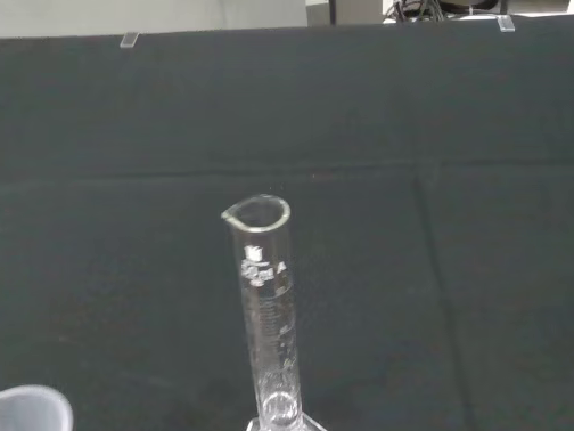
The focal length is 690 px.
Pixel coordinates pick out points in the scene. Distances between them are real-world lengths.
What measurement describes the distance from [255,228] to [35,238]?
37.7 cm

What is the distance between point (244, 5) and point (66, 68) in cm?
116.7

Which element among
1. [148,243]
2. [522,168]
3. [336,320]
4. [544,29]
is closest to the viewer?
[336,320]

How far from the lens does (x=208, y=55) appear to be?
2.930 ft

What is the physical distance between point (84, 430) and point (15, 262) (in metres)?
0.198

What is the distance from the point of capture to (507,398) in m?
0.465

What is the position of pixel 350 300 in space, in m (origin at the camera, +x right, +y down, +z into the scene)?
(0.050, 0.067, 0.544)

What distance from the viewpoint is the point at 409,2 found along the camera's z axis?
97.20 inches

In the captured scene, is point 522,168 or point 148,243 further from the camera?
point 522,168

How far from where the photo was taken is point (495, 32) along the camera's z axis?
2.946 feet

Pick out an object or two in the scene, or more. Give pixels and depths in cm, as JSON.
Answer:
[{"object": "graduated cylinder", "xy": [269, 351], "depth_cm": 36.4}]

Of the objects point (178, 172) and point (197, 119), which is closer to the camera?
point (178, 172)

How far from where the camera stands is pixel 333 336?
515mm

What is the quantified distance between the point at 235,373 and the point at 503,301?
0.700 ft

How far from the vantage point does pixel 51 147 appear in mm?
744

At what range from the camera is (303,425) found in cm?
42.8

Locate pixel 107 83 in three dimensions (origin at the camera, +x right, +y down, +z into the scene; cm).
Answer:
(-21.5, -15.8, 84.8)

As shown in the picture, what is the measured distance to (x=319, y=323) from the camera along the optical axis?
0.527 metres
